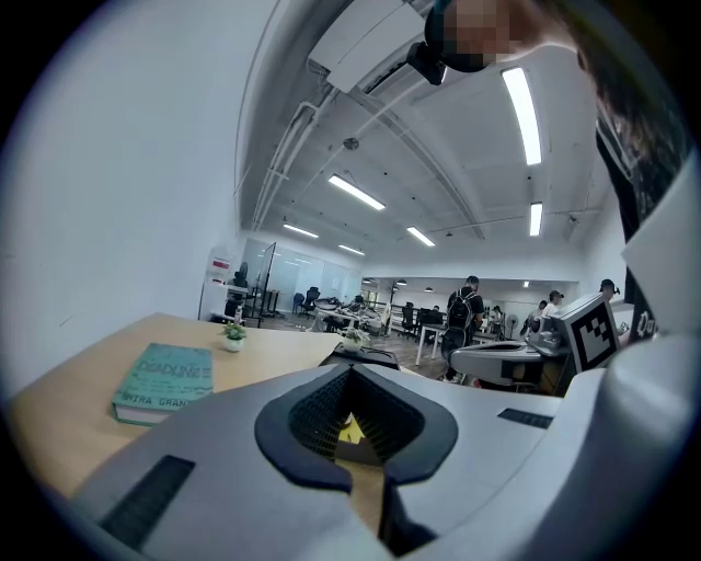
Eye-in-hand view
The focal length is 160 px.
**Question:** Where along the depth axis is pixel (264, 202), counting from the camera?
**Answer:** 356.2 centimetres

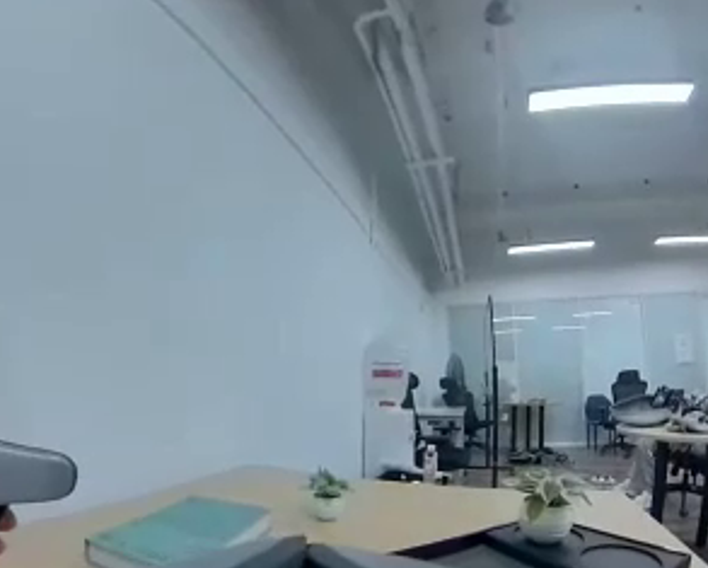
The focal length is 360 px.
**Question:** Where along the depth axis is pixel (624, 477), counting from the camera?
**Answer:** 311.6 centimetres

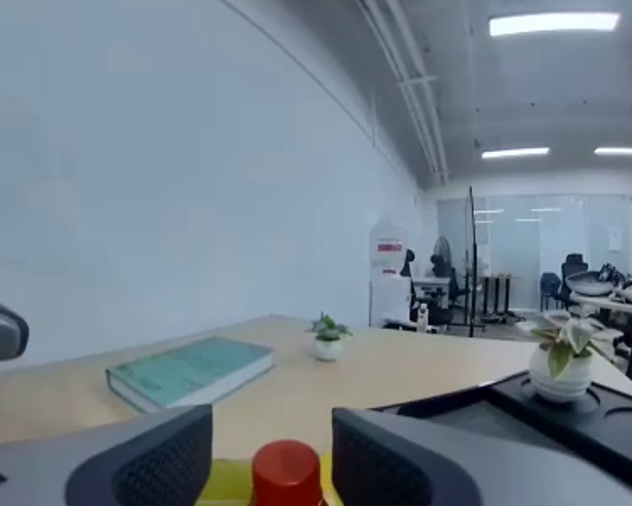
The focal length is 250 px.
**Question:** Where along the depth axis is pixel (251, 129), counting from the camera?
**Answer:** 102.6 centimetres

